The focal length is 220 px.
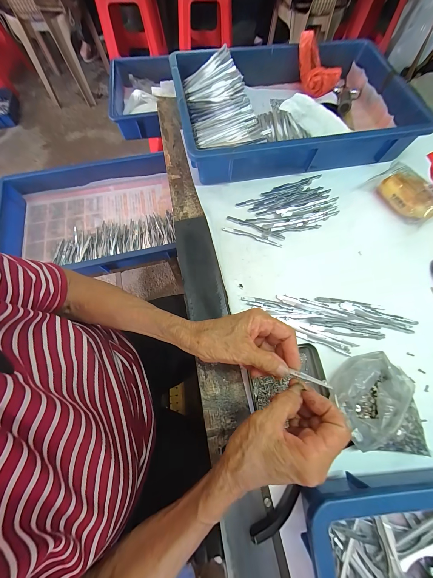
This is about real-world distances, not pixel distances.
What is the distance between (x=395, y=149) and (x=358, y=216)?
0.148 meters

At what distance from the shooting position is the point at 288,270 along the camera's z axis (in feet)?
1.113

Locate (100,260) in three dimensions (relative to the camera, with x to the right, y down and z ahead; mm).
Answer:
(-246, -64, 464)

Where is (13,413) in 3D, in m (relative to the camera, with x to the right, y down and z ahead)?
(-0.156, 0.094, 0.172)

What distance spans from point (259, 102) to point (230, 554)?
2.359ft

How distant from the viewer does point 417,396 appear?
288 mm

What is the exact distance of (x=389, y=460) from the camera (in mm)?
263

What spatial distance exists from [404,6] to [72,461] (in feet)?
7.947

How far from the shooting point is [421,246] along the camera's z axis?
35.9cm

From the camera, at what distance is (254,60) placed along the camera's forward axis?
41.4cm

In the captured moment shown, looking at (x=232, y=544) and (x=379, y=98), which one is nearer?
(x=232, y=544)

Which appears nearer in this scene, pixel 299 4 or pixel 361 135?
pixel 361 135

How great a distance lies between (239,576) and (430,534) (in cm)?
19.9

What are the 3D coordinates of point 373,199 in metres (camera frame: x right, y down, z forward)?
(0.287, -0.165, 0.388)

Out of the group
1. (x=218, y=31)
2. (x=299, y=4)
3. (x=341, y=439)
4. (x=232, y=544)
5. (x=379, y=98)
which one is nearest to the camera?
(x=341, y=439)

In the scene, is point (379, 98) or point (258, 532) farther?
point (379, 98)

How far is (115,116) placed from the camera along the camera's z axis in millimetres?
599

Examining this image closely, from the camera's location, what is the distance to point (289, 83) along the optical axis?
475 mm

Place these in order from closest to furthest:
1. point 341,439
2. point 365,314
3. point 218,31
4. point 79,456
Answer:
point 341,439 < point 79,456 < point 365,314 < point 218,31

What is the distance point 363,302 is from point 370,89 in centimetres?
45.7

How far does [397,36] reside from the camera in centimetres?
135.7

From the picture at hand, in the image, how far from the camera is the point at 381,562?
228 mm

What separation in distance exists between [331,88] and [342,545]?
73.5 cm
